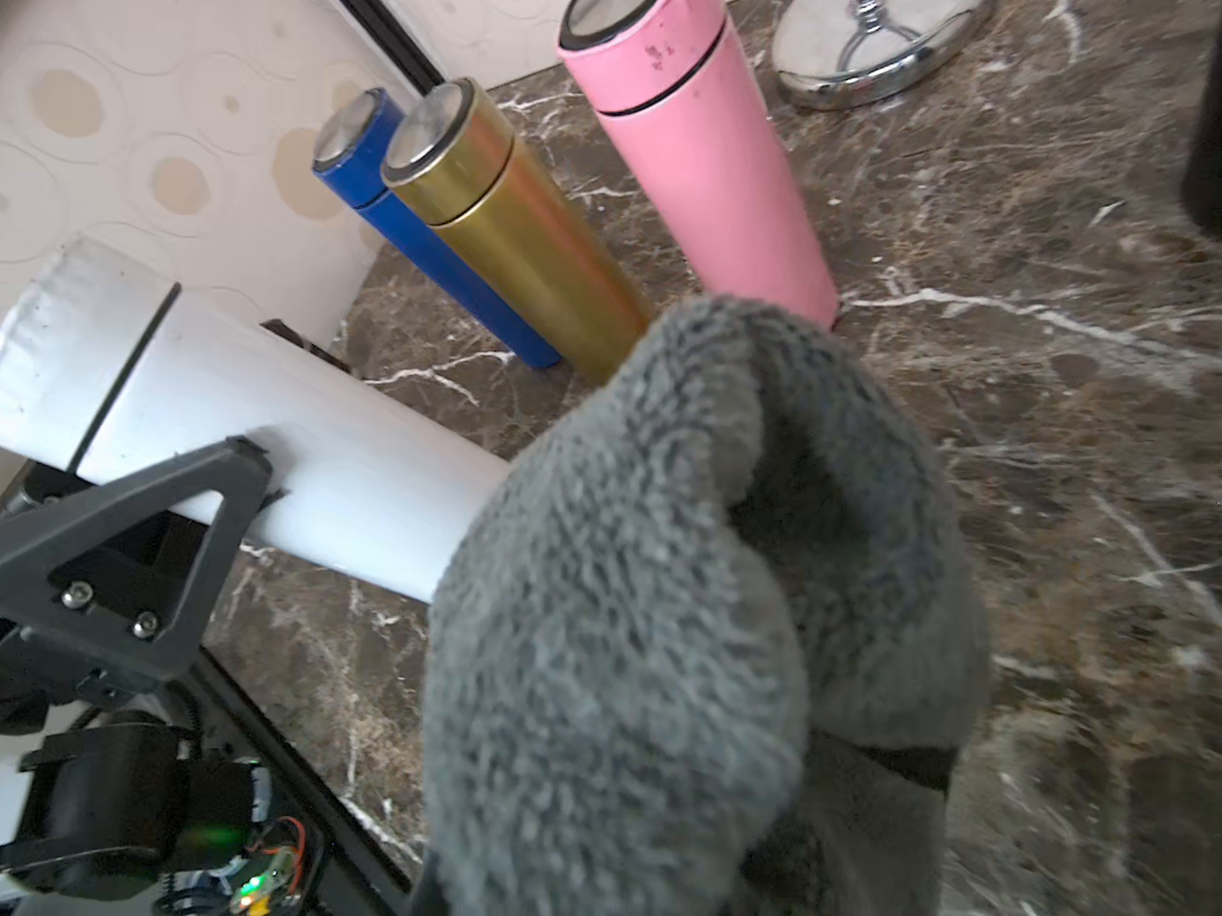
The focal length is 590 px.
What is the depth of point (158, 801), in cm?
37.5
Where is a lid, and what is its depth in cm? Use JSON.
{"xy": [453, 142], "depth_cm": 26.2}
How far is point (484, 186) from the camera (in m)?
0.277
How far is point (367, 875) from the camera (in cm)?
37.4
